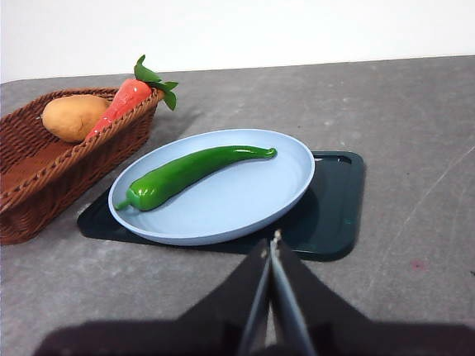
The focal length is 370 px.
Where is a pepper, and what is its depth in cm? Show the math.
Pixel: (168, 180)
Opposite edges: (117, 204), (251, 146)
Size in the image = sqrt((251 - 117)**2 + (204 - 146)**2) = 146 px
Actual size ~ 15.0 cm
Distance from the camera = focal length * actual size / size in the image = 370 * 15.0 / 146 = 38.0 cm
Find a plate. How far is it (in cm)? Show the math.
Pixel: (234, 202)
Opposite edges: (110, 208), (314, 167)
Size in the image = sqrt((314 - 110)**2 + (208 - 167)**2) = 208 px
Actual size ~ 18.9 cm
Distance from the camera = focal length * actual size / size in the image = 370 * 18.9 / 208 = 33.6 cm
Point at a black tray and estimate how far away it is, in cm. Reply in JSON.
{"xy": [320, 225], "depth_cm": 31.7}
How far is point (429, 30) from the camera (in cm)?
63.9
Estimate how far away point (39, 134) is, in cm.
50.6
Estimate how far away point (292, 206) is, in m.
0.311
